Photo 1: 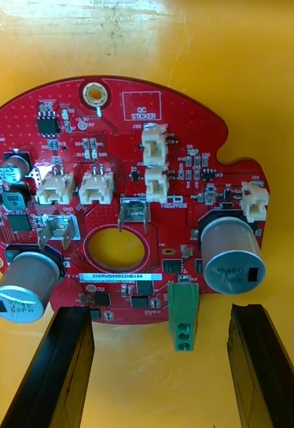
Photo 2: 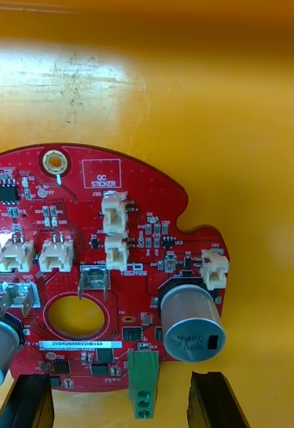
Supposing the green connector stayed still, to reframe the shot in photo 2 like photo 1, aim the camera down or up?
Down.

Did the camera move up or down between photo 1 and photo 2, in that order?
Up.

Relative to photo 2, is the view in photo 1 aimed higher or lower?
Lower.

